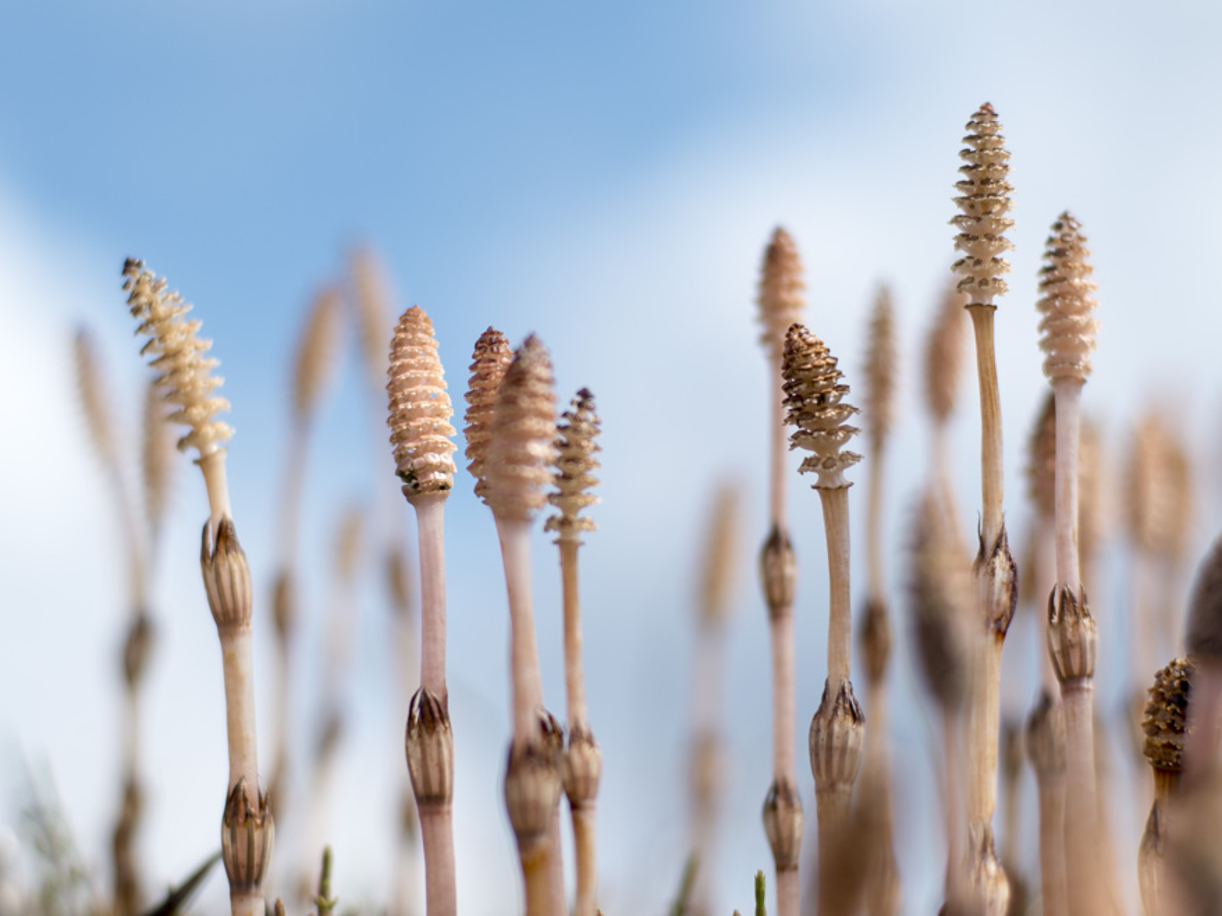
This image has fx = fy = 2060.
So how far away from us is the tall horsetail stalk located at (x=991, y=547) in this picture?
Depth: 28.8 cm.
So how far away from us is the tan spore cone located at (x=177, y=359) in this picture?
Depth: 27.4 cm.
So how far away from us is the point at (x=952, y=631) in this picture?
Depth: 21.0 cm.
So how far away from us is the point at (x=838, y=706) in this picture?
Depth: 27.6 cm.
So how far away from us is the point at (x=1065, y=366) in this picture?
Depth: 29.1 cm.
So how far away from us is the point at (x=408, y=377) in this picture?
Depth: 26.5 cm.
